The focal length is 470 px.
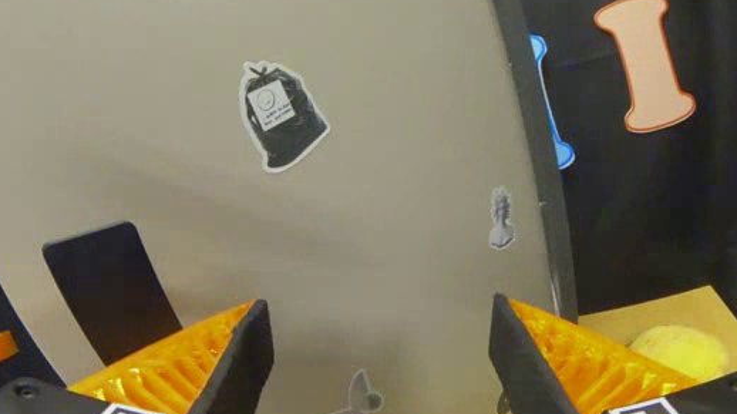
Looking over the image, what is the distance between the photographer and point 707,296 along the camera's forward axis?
0.699m

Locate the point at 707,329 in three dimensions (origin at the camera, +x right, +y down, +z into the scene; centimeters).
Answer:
(58.9, 29.0, 61.8)

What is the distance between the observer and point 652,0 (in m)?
0.690

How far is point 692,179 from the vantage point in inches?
30.83

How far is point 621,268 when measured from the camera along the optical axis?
87.6cm

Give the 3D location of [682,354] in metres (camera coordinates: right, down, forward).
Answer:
(0.433, 0.269, 0.503)

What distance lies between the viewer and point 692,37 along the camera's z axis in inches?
27.20

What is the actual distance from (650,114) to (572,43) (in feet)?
0.766

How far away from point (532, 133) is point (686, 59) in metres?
0.647

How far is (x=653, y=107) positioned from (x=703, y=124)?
131 mm

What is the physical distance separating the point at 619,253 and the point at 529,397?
0.902 metres

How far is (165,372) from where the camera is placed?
10.9cm

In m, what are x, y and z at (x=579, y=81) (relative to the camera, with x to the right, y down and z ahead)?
(0.414, -0.259, 0.779)

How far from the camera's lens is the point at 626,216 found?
841 millimetres

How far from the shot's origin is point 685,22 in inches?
26.95

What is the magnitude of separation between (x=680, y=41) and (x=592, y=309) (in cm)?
67.8

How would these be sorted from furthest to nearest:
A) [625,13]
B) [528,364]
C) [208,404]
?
[625,13]
[528,364]
[208,404]

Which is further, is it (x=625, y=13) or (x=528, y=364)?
(x=625, y=13)

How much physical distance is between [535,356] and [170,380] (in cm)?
9.8

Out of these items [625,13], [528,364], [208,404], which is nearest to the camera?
[208,404]

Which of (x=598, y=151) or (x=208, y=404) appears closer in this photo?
(x=208, y=404)

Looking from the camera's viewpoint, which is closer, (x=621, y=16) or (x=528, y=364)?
(x=528, y=364)

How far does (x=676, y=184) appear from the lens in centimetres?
79.6
